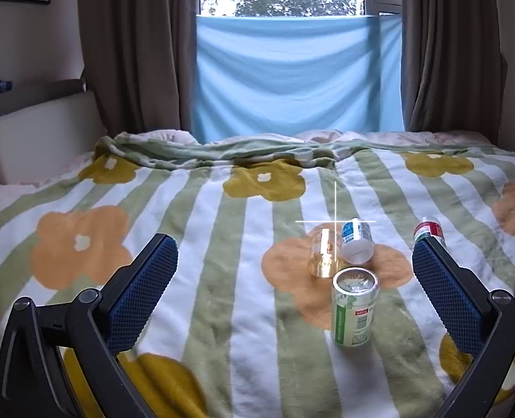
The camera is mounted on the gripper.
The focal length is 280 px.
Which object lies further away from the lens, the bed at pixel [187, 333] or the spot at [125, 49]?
the spot at [125, 49]
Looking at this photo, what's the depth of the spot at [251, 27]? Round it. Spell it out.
one hundred twelve centimetres
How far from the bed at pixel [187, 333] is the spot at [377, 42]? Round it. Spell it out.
one hundred forty-two centimetres
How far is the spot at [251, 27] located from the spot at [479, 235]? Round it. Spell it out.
one hundred twenty-five centimetres
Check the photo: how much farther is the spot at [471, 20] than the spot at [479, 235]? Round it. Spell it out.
thirty-five centimetres
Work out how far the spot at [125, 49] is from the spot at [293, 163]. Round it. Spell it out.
ninety-one centimetres
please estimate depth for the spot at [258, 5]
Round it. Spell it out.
one hundred ten centimetres
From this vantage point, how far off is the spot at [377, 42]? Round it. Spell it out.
one hundred twelve centimetres
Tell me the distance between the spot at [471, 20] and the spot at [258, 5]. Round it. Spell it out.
one hundred nine centimetres
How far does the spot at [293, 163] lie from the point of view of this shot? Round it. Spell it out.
eighty-eight centimetres
